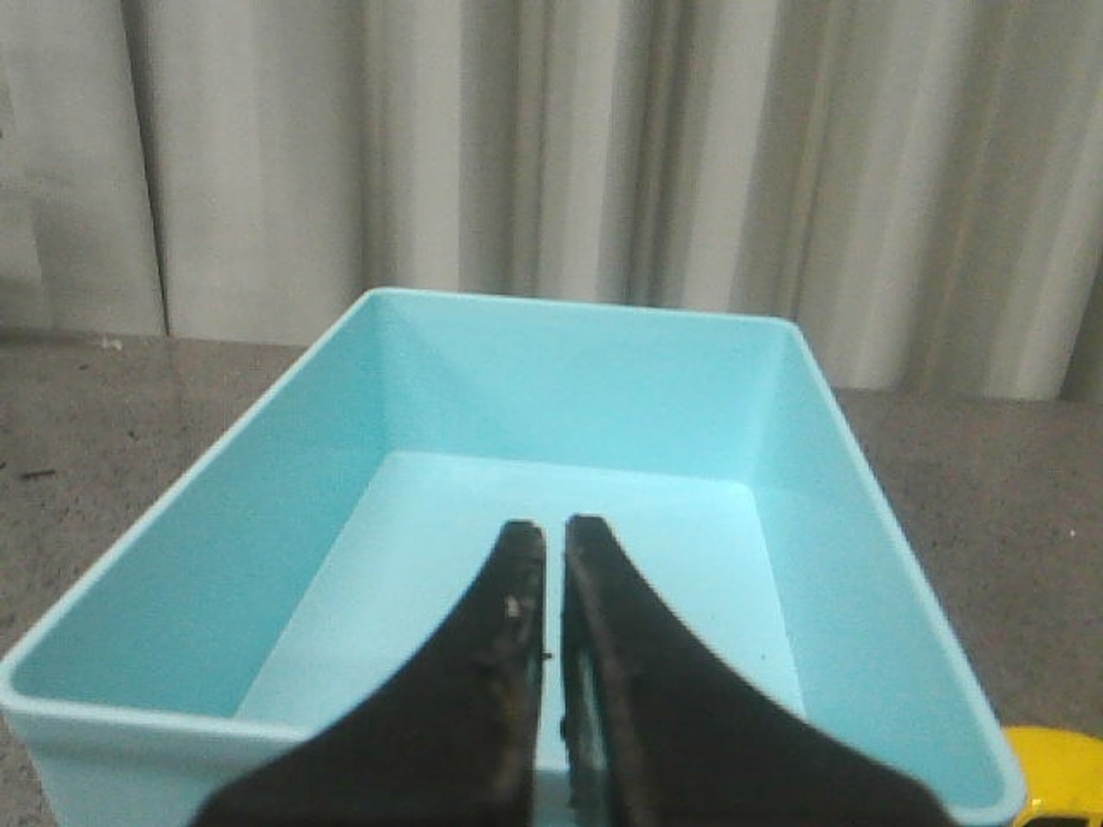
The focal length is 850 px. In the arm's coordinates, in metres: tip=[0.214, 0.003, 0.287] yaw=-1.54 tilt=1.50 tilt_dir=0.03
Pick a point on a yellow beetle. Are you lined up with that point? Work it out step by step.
Yellow beetle: pixel (1062, 762)
Where the gripper would land if it went straight down: below the image
Error right in the image ≈ 0.183 m
Error up in the image ≈ 0.107 m
Image right, in the arm's axes = (cos(yaw), sin(yaw)) = (cos(-1.54), sin(-1.54)) = (0.031, -1.000)
Image up, in the arm's axes = (-sin(yaw), cos(yaw)) = (1.000, 0.031)
Move = error right · image right + error up · image up = 0.183 · (0.031, -1.000) + 0.107 · (1.000, 0.031) = (0.113, -0.180) m
New position = tip + move = (0.214, 0.003) + (0.113, -0.180) = (0.327, -0.177) m
Length of the move = √(0.113² + (-0.180)²) = 0.213 m
Lined up (within 0.02 m)? 0.213 ≥ 0.02, so no
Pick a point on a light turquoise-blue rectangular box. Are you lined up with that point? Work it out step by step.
Light turquoise-blue rectangular box: pixel (288, 572)
Where the gripper would land if it went straight down: below the image
Error right in the image ≈ -0.091 m
Error up in the image ≈ 0.202 m
Image right, in the arm's axes = (cos(yaw), sin(yaw)) = (cos(-1.54), sin(-1.54)) = (0.031, -1.000)
Image up, in the arm's axes = (-sin(yaw), cos(yaw)) = (1.000, 0.031)
Move = error right · image right + error up · image up = -0.091 · (0.031, -1.000) + 0.202 · (1.000, 0.031) = (0.199, 0.097) m
New position = tip + move = (0.214, 0.003) + (0.199, 0.097) = (0.413, 0.100) m
Length of the move = √(0.199² + 0.097²) = 0.221 m
Lined up (within 0.02 m)? 0.221 ≥ 0.02, so no
